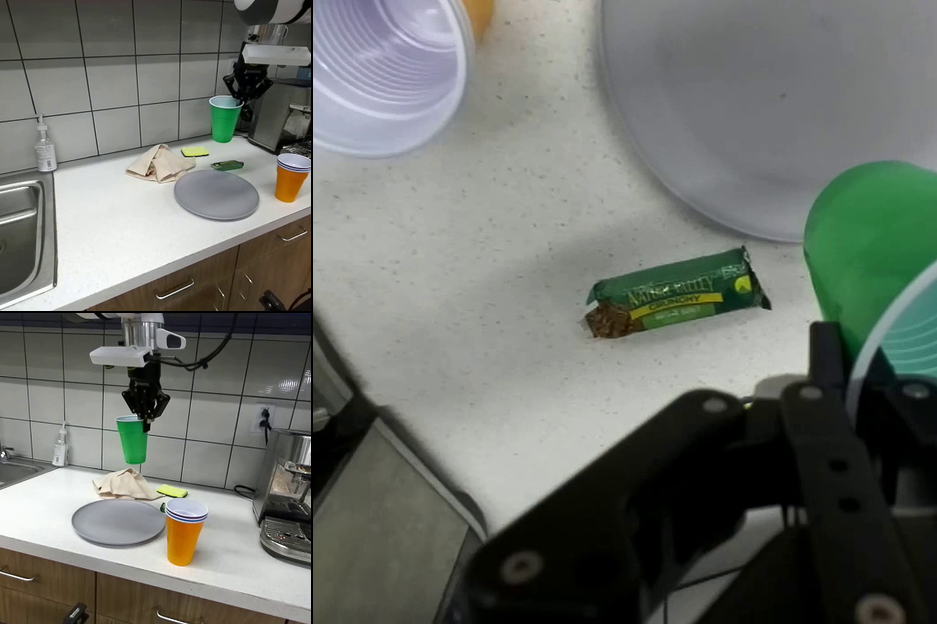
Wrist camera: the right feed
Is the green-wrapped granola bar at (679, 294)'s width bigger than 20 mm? yes
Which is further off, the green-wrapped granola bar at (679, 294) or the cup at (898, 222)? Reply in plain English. The more distant is the green-wrapped granola bar.
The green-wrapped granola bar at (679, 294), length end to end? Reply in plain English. 117 mm or so.
